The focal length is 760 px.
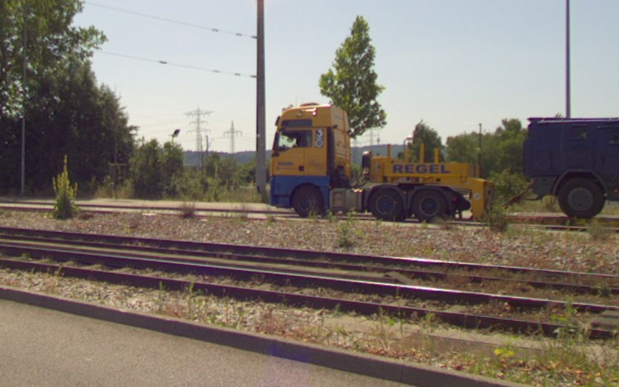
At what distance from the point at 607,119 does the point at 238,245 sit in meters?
13.4

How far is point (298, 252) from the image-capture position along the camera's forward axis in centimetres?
1391

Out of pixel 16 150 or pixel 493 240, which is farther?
pixel 16 150

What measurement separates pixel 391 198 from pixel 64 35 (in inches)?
1098

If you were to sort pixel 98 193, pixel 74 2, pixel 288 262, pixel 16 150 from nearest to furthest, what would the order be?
pixel 288 262
pixel 98 193
pixel 16 150
pixel 74 2

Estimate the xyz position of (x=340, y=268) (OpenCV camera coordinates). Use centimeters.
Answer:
(43, 109, 1175)

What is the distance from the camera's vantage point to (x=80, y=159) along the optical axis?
1581 inches

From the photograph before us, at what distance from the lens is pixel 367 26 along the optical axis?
34445 millimetres

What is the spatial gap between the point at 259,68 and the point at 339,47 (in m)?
3.75

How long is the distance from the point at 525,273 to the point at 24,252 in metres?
7.38

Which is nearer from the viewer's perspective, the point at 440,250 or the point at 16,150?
the point at 440,250

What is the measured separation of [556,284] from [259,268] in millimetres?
3965

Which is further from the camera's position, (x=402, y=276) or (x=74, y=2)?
(x=74, y=2)

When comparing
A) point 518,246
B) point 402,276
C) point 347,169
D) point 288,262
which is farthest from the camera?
point 347,169

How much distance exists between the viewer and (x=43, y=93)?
39325mm

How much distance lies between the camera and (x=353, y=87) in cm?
3399

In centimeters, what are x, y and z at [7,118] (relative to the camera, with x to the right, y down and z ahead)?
(-1773, -417, 4234)

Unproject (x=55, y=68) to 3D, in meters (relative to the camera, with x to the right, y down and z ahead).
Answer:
(-15.79, -7.59, 45.27)

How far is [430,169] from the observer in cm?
2449

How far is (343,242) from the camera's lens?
15346 millimetres

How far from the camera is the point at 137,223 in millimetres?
18475

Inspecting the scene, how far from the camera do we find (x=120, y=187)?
1766 inches

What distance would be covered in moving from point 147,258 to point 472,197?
1452 cm
